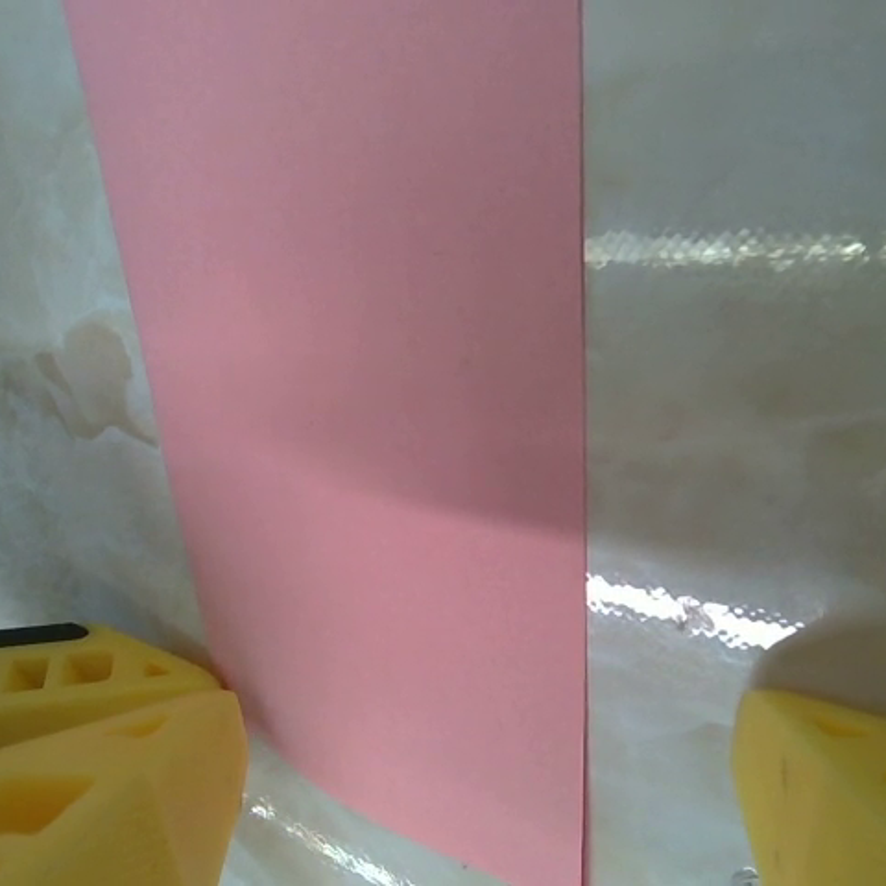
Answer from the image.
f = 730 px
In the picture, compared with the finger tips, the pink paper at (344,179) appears higher.
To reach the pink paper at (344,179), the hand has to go left.
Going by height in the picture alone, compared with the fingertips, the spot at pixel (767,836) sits lower.
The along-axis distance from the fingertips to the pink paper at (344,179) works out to 4.2 cm.
